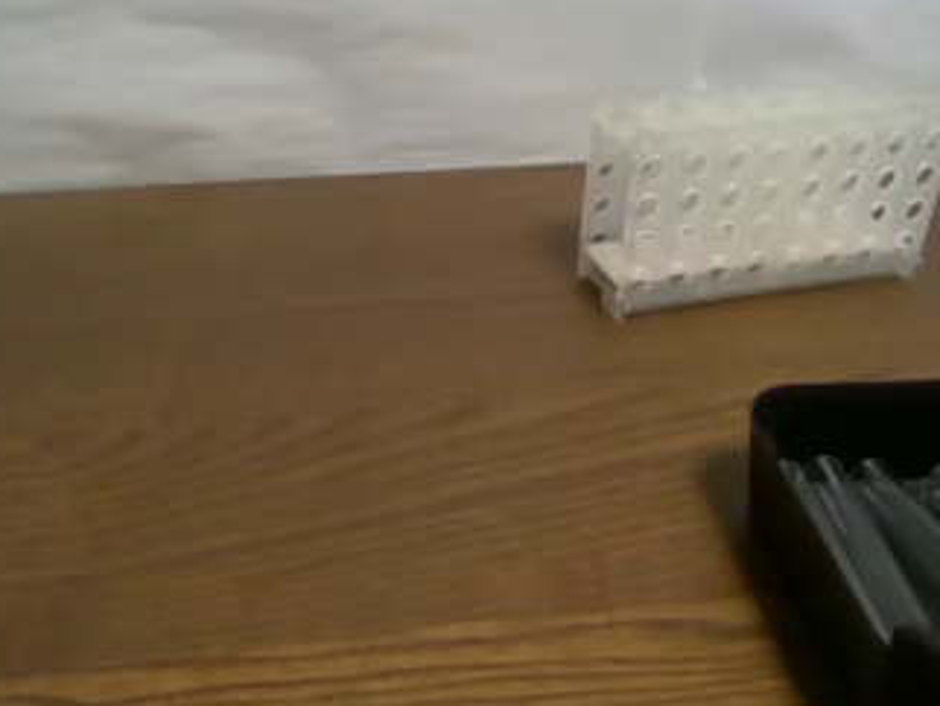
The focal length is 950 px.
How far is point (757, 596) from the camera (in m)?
0.322
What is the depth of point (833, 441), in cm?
36.0
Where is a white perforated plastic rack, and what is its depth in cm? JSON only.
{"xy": [760, 194], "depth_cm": 46.3}
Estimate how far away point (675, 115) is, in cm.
46.3
